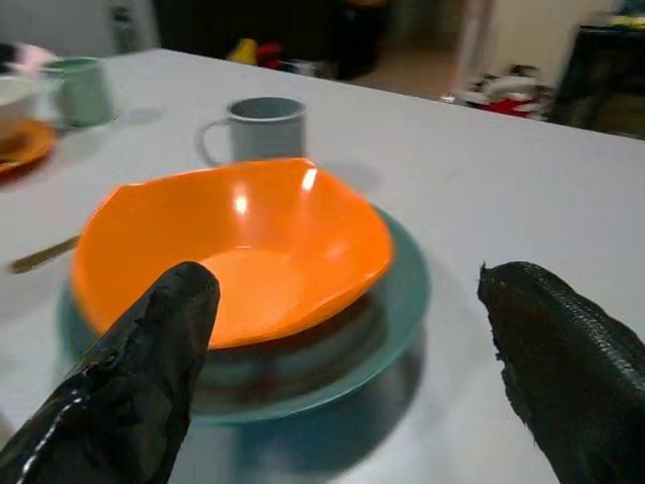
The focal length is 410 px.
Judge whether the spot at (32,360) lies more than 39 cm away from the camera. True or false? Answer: False
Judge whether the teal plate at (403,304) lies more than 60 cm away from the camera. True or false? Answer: False
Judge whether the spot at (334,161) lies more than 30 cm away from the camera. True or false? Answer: True
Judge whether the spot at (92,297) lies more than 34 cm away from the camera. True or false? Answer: False
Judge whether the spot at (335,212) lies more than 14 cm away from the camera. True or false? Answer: True
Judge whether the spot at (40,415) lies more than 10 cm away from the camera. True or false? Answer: False
